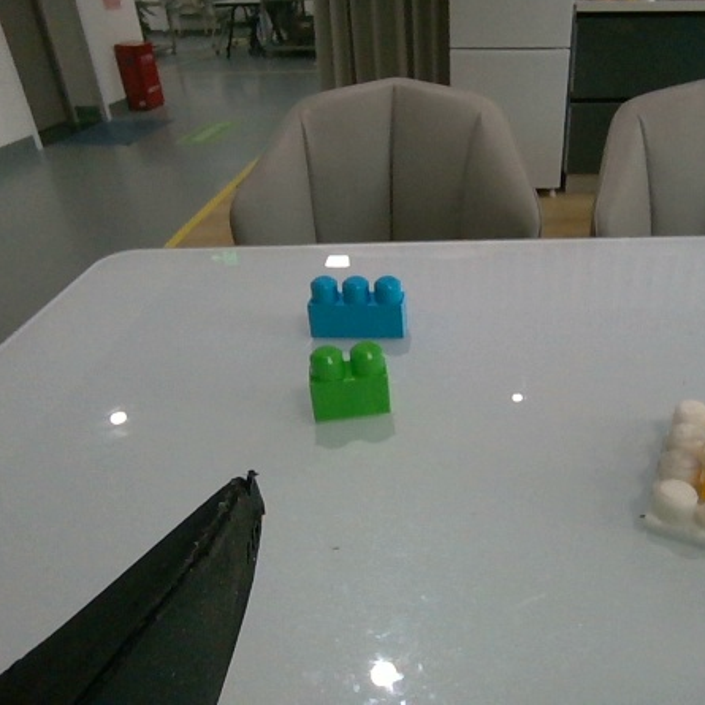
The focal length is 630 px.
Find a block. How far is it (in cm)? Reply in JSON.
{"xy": [350, 312], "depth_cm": 63.1}
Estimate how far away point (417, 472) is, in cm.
47.6
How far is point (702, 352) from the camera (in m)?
0.617
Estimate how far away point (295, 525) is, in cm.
43.2
